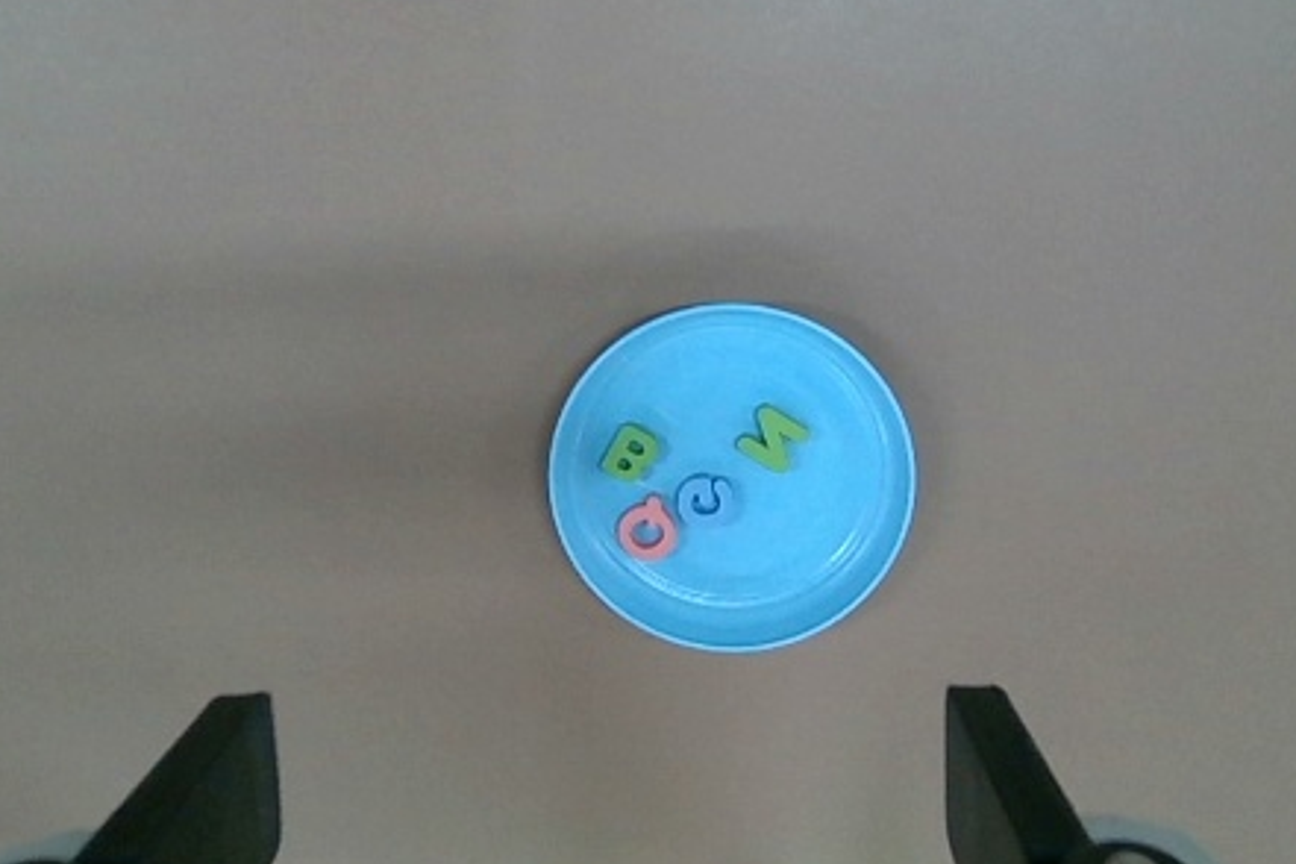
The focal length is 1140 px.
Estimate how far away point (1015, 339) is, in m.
0.62
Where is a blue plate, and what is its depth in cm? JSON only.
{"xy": [833, 536], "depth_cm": 63.7}
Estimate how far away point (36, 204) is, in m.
0.63
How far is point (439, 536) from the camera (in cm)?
65.4
